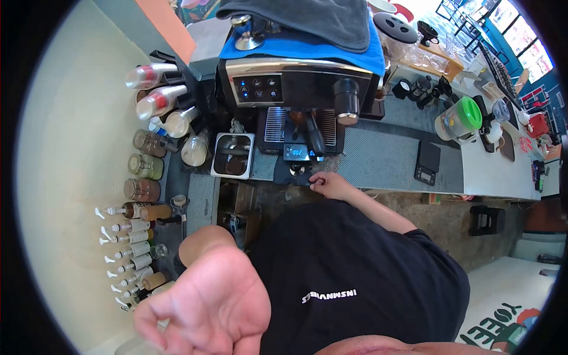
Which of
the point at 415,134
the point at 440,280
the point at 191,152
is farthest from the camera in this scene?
the point at 415,134

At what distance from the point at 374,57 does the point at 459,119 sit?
0.665 meters

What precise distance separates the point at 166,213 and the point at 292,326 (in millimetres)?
759

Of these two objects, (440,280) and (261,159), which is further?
(261,159)

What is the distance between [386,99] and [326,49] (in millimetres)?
624

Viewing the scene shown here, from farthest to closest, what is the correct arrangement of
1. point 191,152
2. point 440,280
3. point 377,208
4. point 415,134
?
point 415,134 > point 191,152 > point 377,208 > point 440,280

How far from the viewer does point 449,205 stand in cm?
147.8

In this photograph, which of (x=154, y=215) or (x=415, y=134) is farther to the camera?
(x=415, y=134)

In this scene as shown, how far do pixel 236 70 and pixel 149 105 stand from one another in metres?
0.277

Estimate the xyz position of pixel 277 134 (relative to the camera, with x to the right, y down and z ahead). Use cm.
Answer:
(-6.5, -14.4, 62.4)

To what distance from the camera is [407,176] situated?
71.3 centimetres

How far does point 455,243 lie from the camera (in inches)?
47.72

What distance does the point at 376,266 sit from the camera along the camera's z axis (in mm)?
219

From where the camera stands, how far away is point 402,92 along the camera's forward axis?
2.363 ft

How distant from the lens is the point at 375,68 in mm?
245

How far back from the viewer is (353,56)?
245mm

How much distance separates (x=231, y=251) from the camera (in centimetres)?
16.0

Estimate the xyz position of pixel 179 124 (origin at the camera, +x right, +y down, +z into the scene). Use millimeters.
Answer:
(-408, -180, 522)

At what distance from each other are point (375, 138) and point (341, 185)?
13.69 inches

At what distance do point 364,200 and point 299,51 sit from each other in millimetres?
410

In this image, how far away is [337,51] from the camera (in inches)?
9.84

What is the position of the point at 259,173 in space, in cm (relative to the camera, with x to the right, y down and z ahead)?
(-14.9, -0.9, 74.2)

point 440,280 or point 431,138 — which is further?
point 431,138
